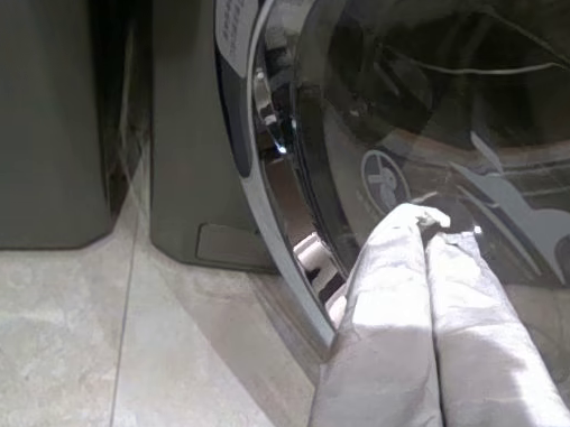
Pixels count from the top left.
Which is at less depth: pixel (248,253) or pixel (178,101)?
[A] pixel (248,253)
[B] pixel (178,101)
B
Would you say pixel (157,188) is behind pixel (98,269), depth-wise, from the camera's view?
[A] No
[B] Yes
A
Camera-to-pixel (183,361) range?
[A] 40.3 inches
[B] 66.3 inches
A
For pixel (212,80) and pixel (65,382), which is farther from the camera?
[A] pixel (212,80)
[B] pixel (65,382)
B
Q: distance between pixel (65,382) and pixel (212,80)?
[A] 19.8 inches
[B] 77.3 inches
[C] 49.0 inches
[D] 31.1 inches
A
